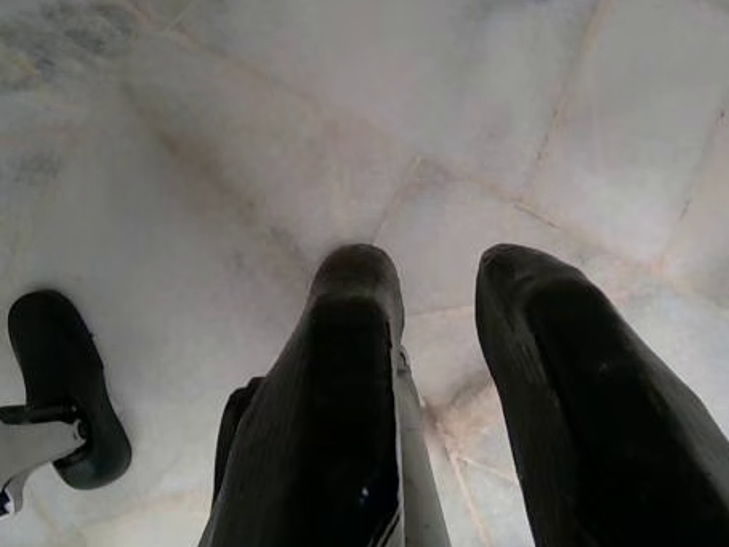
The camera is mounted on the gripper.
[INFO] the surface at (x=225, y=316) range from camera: 64.7 centimetres
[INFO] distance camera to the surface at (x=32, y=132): 64.2 centimetres
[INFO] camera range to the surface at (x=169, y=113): 63.7 centimetres
